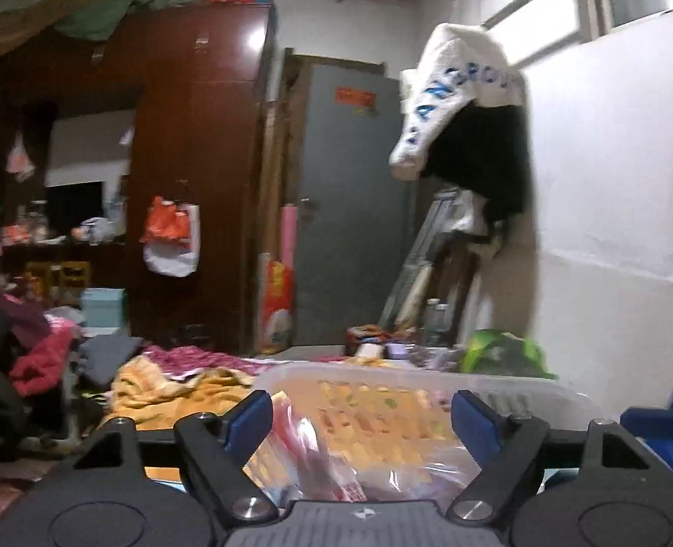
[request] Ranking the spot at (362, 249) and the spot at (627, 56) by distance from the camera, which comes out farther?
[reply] The spot at (362, 249).
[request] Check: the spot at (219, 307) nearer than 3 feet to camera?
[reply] Nope.
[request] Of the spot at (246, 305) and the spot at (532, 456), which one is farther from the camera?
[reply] The spot at (246, 305).
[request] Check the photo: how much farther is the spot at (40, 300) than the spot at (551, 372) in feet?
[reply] 3.0 feet.
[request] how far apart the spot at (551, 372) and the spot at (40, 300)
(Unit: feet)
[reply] 8.9 feet.
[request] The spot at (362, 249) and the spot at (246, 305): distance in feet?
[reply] 2.9 feet.
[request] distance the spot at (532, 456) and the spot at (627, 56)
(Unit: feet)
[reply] 3.6 feet.
